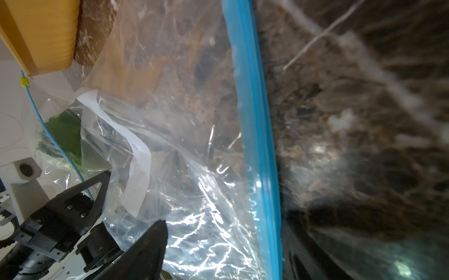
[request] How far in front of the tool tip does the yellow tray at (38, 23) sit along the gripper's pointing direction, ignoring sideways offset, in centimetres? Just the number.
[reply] 12.8
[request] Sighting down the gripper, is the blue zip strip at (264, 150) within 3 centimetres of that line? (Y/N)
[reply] N
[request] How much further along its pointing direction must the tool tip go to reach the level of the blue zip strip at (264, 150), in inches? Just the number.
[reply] 0.3
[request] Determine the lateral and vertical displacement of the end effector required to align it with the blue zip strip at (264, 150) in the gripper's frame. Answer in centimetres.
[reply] 2.0 right and 4.7 up
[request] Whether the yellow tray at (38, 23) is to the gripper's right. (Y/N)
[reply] N
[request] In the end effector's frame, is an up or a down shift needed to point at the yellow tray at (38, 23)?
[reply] up
